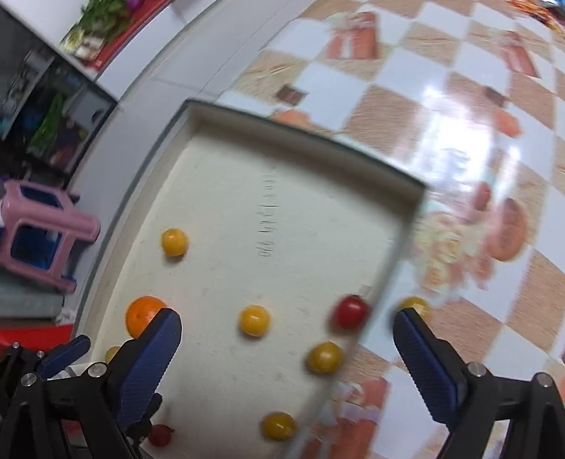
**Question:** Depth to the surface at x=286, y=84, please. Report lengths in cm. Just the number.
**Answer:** 24.1

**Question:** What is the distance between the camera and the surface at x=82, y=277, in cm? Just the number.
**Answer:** 100.9

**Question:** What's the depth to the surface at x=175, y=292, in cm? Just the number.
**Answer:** 21.2

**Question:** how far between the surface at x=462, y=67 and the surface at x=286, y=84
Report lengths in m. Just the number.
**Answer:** 0.184

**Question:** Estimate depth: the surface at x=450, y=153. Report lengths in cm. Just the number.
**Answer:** 19.0

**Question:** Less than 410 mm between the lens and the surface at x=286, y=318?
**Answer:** yes

